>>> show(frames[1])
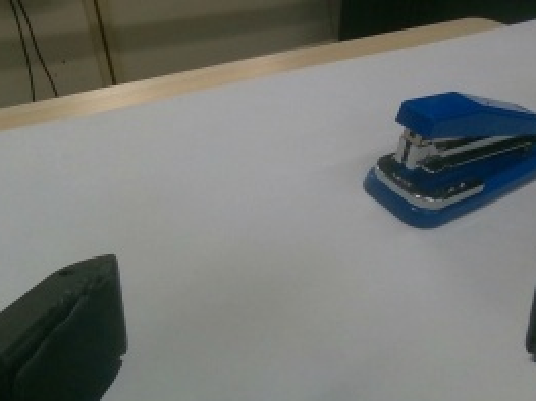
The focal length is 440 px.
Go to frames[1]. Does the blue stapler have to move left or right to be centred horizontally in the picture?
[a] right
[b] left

[b]

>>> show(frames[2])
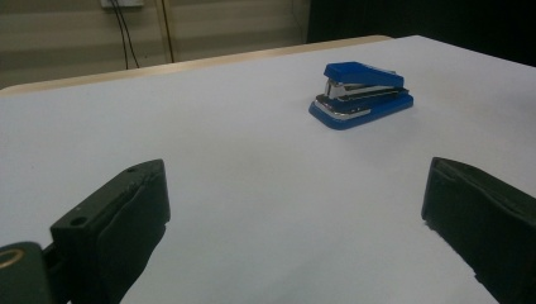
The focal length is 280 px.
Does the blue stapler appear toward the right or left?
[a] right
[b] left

[a]

